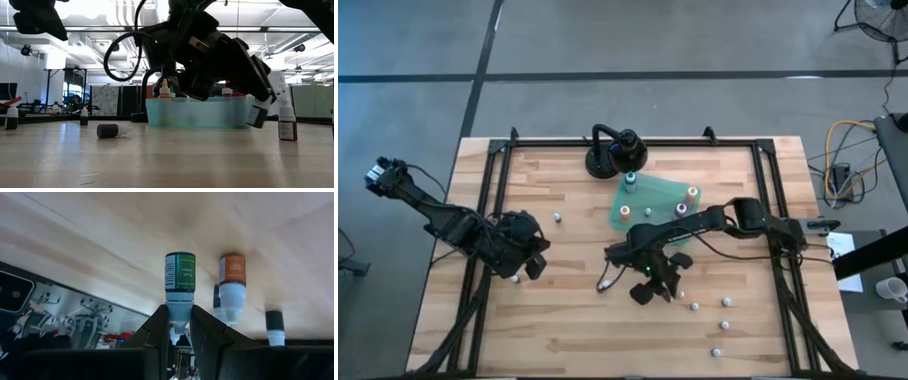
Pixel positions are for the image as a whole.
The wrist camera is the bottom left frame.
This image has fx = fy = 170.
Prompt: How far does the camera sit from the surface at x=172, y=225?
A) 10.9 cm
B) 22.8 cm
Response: A

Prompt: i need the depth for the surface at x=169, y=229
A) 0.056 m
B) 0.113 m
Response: B

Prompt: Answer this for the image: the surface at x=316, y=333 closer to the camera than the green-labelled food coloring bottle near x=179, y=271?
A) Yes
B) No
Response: B

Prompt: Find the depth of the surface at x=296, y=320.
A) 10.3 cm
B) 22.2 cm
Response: B

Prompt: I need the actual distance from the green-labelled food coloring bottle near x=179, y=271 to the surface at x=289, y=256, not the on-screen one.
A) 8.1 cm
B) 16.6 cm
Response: A

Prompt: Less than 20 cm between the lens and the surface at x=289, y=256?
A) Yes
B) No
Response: A

